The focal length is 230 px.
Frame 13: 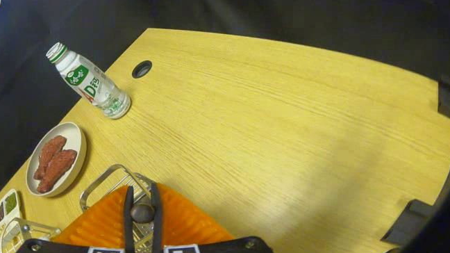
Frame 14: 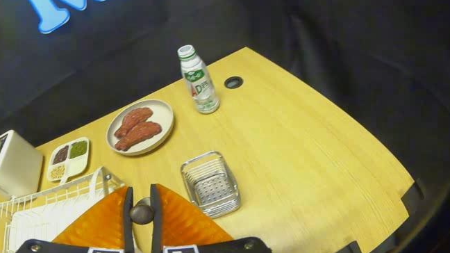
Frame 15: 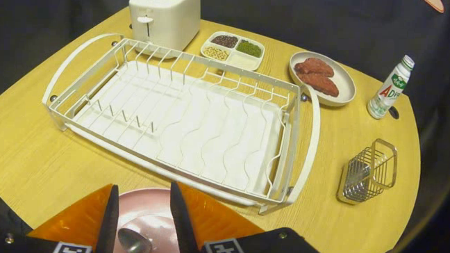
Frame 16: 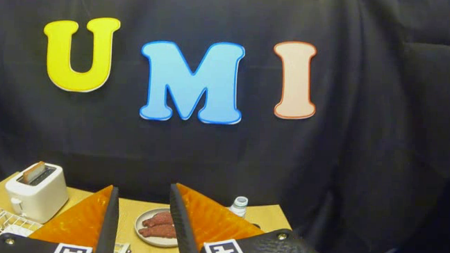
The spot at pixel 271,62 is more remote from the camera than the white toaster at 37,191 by 0.305 meters.
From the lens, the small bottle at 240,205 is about 0.587 meters away.
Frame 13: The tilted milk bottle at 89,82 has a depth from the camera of 0.316 meters.
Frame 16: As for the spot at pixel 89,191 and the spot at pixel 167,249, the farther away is the spot at pixel 89,191.
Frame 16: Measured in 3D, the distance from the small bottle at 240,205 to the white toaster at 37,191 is 0.574 meters.
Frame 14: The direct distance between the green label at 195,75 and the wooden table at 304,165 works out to 0.312 meters.
